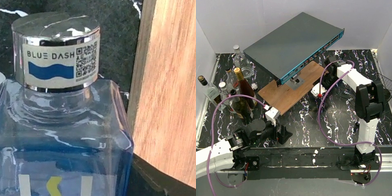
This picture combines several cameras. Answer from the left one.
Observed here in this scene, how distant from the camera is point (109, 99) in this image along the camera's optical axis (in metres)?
0.12

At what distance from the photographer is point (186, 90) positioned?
210 millimetres

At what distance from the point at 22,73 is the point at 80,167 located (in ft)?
0.13

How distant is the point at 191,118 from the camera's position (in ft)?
0.74

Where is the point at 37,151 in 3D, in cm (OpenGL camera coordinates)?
(-2.1, -1.9, -10.0)

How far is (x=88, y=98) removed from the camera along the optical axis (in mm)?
115

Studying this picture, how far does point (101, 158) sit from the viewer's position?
0.10 m

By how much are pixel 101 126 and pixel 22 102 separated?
32 millimetres

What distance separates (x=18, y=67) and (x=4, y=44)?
5.8cm

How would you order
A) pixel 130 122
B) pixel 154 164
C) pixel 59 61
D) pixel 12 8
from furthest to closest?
pixel 154 164 → pixel 130 122 → pixel 12 8 → pixel 59 61

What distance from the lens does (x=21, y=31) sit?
101mm

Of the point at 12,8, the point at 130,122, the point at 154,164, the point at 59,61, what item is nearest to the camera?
the point at 59,61

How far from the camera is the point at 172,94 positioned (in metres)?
0.21

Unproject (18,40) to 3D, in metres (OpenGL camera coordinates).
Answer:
(-0.028, 0.020, -0.101)

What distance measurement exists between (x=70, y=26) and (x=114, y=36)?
0.264ft

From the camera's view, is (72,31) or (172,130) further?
(172,130)

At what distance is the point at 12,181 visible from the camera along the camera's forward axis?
10.6 centimetres

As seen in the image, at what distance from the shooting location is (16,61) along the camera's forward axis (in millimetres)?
106

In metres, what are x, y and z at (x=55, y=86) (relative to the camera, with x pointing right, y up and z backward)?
(-0.016, 0.004, -0.105)

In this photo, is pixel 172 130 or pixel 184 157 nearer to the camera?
pixel 172 130

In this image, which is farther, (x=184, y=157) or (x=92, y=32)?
(x=184, y=157)

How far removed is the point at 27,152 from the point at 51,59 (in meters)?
0.03

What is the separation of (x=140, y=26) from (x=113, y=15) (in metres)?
0.02
